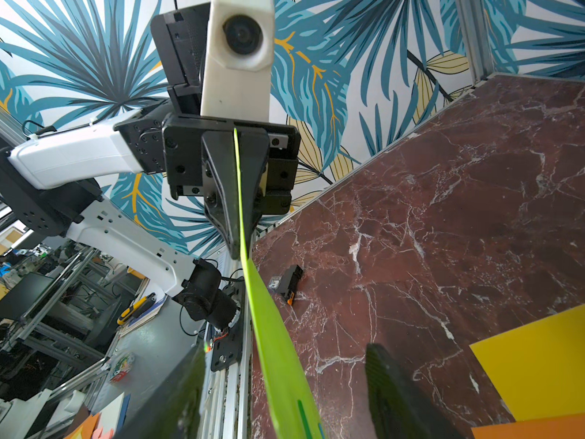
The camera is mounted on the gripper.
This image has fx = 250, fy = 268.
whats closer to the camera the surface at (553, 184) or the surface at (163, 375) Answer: the surface at (553, 184)
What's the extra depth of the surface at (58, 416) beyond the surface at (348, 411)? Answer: roughly 36 cm
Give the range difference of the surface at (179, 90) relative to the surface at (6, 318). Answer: roughly -132 cm
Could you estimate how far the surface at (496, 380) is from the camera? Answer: roughly 26 cm
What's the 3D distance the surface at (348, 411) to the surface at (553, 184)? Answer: roughly 39 cm
